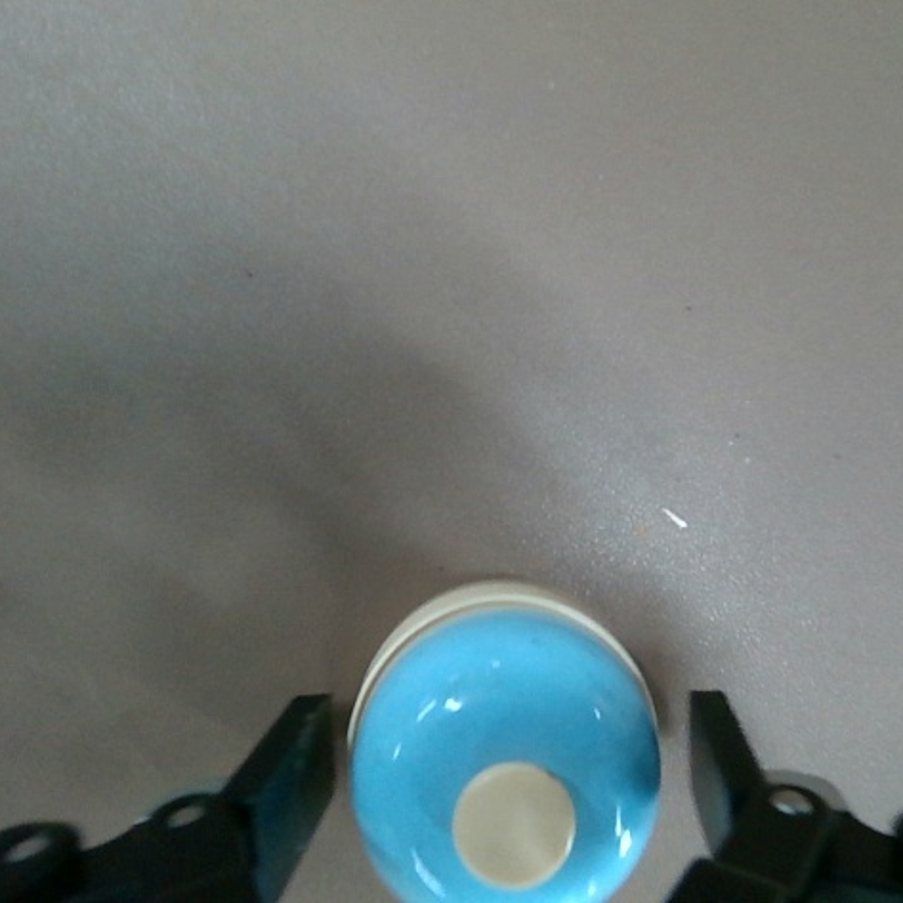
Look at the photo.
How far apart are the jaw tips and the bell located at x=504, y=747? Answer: 4.1 centimeters
